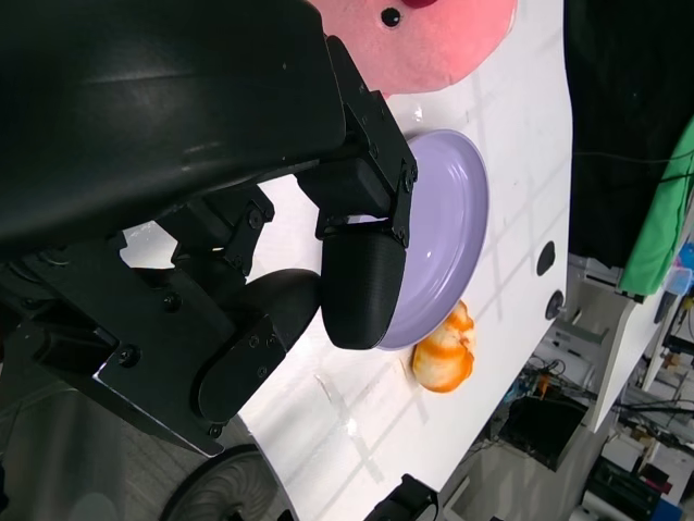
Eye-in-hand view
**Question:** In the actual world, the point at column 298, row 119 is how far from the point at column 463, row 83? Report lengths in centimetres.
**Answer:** 36.4 centimeters

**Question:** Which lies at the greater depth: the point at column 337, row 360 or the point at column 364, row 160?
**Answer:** the point at column 337, row 360

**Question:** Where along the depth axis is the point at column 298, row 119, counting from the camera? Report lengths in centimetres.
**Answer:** 8.2 centimeters

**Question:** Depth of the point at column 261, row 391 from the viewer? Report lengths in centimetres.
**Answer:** 33.8 centimeters

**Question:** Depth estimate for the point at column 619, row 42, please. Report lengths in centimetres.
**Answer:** 74.0 centimeters

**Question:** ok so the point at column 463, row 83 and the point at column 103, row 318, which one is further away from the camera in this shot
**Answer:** the point at column 463, row 83

